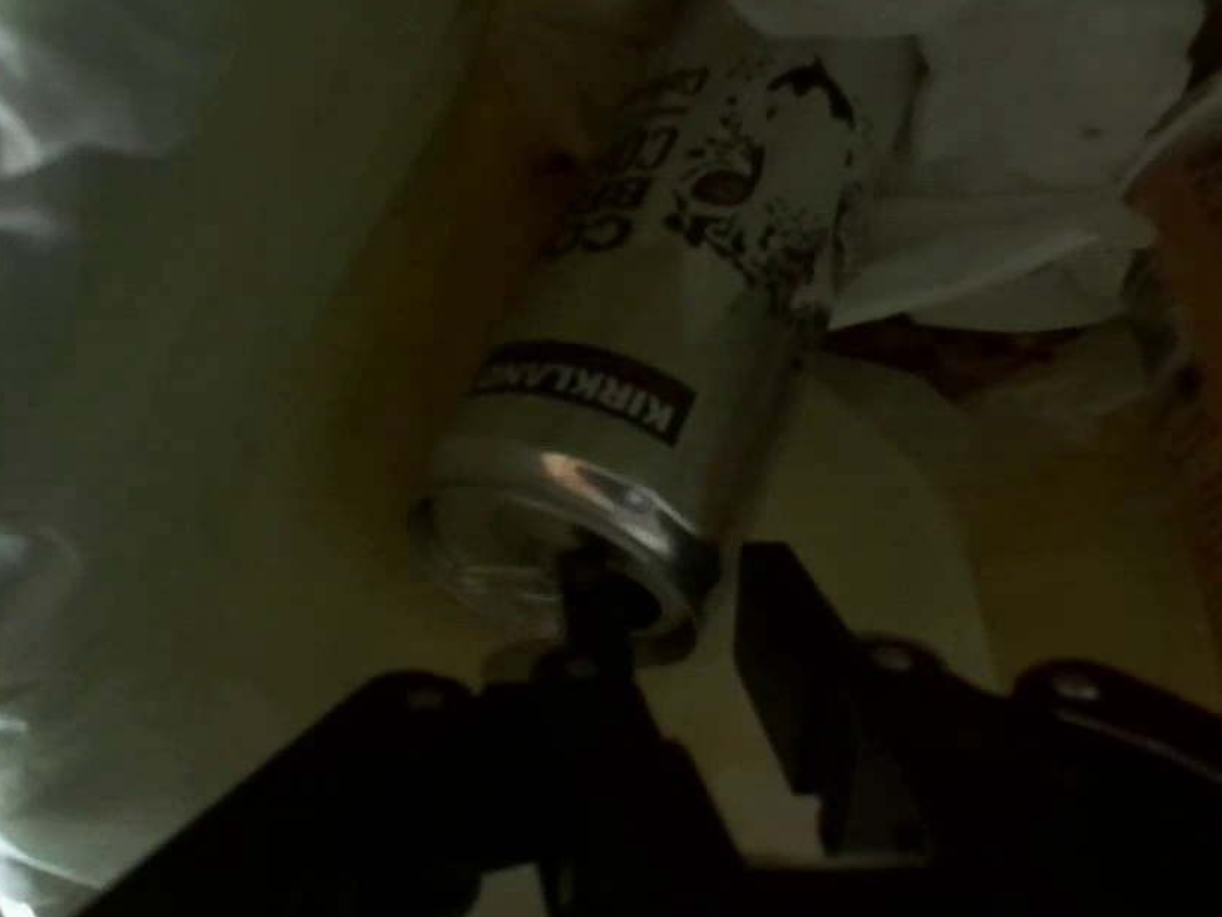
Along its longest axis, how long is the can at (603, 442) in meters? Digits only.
0.116
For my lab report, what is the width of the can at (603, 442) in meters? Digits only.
0.045
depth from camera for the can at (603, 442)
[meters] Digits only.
0.156
